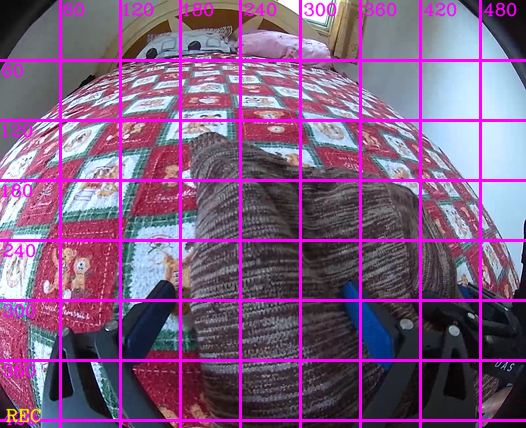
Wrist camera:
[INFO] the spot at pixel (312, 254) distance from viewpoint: 12 cm
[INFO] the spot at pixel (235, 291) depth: 9 cm
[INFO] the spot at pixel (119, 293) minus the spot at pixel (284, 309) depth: 2 cm
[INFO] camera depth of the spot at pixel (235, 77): 42 cm
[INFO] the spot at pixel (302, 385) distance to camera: 7 cm
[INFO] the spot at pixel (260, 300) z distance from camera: 8 cm
